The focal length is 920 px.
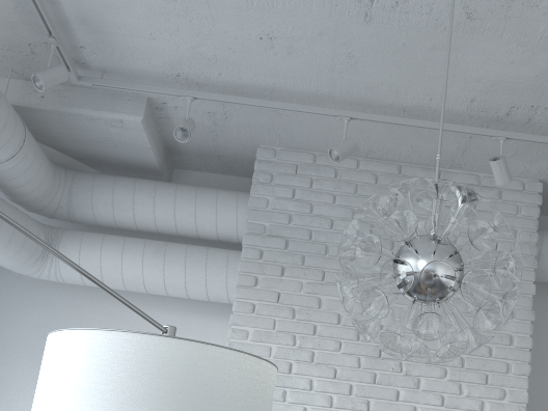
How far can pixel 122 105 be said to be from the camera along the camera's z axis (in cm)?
495

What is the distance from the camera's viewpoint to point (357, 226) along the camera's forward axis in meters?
2.66

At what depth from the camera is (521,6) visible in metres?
3.61

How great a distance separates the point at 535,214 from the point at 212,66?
6.66 feet

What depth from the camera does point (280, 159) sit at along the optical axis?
17.4ft

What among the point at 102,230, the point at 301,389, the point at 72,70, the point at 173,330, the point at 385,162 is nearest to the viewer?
the point at 173,330

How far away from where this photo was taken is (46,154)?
18.1 feet

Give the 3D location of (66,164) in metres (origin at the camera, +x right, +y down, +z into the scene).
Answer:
(-1.23, -0.24, 5.64)

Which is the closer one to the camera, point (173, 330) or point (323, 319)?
point (173, 330)

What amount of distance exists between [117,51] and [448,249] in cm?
241

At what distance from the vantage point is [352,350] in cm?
494

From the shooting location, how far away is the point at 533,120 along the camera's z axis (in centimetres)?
454

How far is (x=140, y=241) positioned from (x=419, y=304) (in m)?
2.77

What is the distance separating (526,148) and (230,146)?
171 centimetres

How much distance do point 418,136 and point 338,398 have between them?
1464 millimetres

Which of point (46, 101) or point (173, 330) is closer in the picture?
point (173, 330)

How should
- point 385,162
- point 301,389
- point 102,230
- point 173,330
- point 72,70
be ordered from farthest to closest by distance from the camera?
1. point 102,230
2. point 385,162
3. point 301,389
4. point 72,70
5. point 173,330

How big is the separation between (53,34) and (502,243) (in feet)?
8.60

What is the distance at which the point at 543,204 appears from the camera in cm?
561

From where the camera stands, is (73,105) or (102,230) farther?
(102,230)

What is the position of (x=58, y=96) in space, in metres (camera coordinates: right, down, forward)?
(-1.13, -0.57, 4.97)

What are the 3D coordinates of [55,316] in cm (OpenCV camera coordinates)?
(-131, 67, 566)

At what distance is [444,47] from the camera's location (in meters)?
3.99
